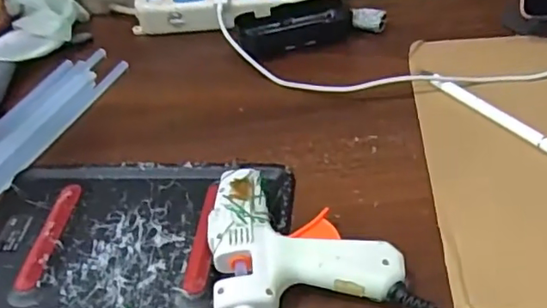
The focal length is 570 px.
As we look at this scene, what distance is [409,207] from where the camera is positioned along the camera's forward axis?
386mm

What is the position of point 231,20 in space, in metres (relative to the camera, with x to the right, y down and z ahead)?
(-0.040, -0.129, 0.557)

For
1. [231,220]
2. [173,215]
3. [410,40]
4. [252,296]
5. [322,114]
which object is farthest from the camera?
[410,40]

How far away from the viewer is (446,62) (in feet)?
1.626

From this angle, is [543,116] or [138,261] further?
[543,116]

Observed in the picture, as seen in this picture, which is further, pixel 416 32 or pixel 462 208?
pixel 416 32

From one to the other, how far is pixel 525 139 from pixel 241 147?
0.216 meters

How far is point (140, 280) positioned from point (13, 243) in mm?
105

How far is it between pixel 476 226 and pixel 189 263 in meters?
0.190

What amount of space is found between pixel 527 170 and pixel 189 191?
0.246 metres

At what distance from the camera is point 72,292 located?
1.206 ft

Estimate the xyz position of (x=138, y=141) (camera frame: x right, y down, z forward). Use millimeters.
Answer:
(-112, -10, 480)

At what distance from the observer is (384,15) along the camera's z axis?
55.7 centimetres

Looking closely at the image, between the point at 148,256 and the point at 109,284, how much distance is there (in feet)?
0.096

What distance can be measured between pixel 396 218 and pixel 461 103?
0.126 metres

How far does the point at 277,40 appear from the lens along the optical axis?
0.553 metres

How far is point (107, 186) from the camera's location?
43.8 cm

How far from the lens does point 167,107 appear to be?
511 millimetres

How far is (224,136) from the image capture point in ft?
1.531

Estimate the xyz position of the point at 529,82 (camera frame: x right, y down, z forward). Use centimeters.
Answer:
(21.1, -6.0, 45.6)

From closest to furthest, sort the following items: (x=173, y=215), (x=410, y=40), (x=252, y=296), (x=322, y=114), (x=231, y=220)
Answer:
(x=252, y=296) → (x=231, y=220) → (x=173, y=215) → (x=322, y=114) → (x=410, y=40)

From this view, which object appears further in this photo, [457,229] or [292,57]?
[292,57]

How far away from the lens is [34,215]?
425 millimetres
